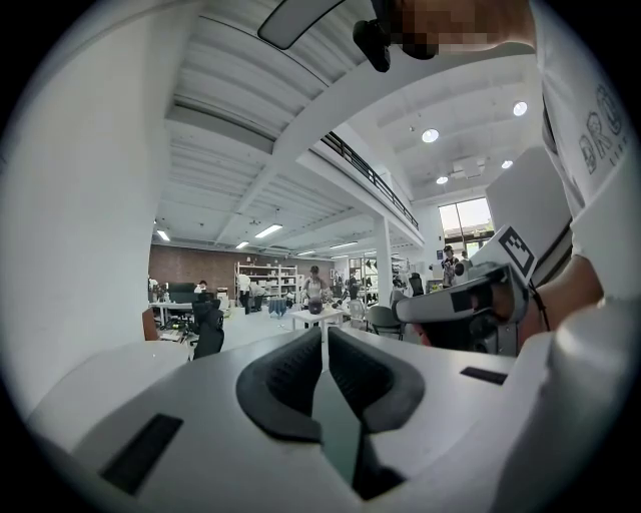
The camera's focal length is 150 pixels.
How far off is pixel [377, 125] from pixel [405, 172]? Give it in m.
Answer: 2.84 metres.
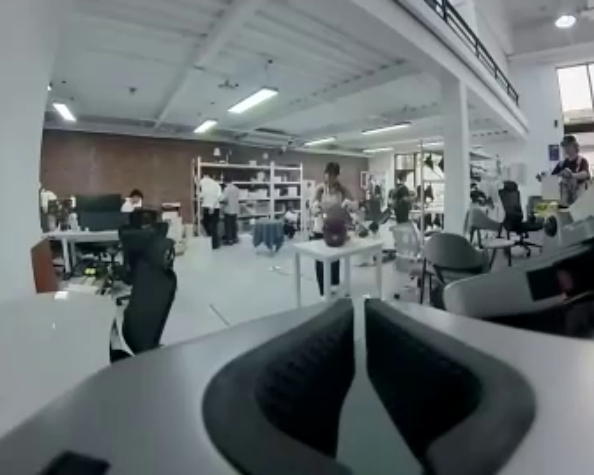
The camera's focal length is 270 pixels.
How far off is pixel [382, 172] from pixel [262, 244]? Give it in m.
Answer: 2.92 metres.
